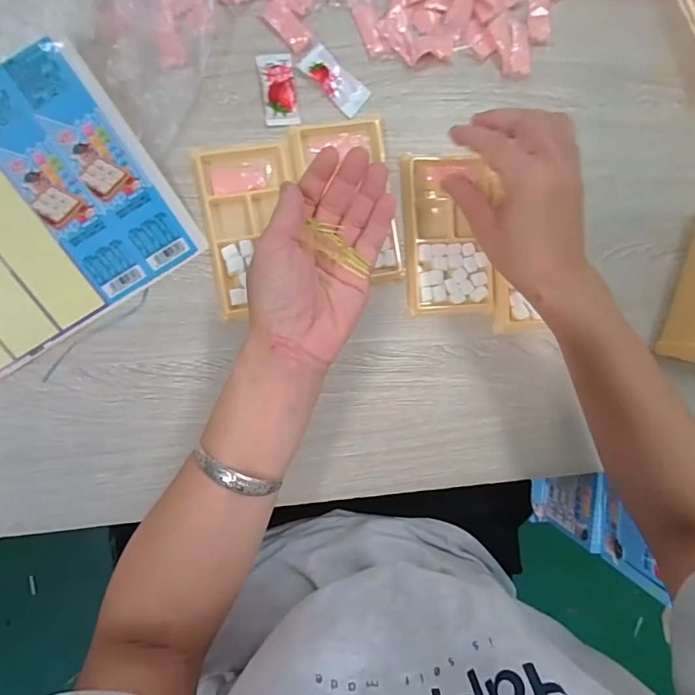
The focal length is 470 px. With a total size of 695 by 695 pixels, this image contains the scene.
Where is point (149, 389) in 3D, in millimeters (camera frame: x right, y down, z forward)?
(-159, 33, 374)

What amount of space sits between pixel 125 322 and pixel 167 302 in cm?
3.6

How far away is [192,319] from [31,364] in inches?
4.97

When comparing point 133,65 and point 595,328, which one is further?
point 133,65

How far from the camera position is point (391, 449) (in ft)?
1.334

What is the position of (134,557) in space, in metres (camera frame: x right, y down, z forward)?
(-0.133, 0.131, 0.290)

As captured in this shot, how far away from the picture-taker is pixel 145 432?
373 millimetres

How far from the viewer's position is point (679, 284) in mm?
434

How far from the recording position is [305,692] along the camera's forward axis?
22.6 centimetres

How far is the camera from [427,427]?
0.410 metres

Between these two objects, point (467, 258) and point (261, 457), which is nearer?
point (261, 457)

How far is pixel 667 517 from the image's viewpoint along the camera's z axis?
0.319 metres

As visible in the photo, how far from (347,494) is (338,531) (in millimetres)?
31

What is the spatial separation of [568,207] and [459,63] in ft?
0.583

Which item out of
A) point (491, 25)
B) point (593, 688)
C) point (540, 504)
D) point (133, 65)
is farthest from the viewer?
point (540, 504)

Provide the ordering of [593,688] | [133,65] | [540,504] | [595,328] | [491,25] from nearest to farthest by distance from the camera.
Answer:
[593,688] < [595,328] < [133,65] < [491,25] < [540,504]

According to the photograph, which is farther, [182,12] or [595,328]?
[182,12]

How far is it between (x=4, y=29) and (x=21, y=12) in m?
0.018

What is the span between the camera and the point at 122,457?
377mm

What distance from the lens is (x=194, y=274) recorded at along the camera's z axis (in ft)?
1.244

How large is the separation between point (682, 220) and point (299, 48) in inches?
14.95

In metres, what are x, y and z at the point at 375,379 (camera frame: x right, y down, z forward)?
(0.025, 0.028, 0.404)

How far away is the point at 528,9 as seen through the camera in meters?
0.408
